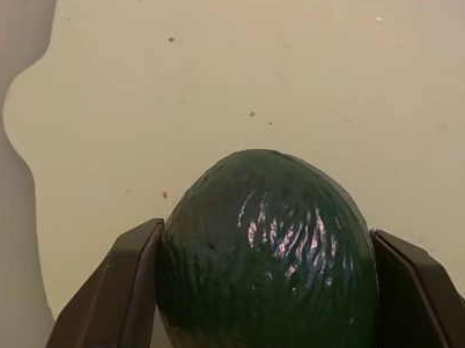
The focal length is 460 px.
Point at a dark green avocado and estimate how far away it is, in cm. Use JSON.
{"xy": [267, 290], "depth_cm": 9.9}
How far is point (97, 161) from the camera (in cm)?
16.2
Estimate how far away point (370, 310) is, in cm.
10.7
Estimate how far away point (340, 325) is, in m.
0.102
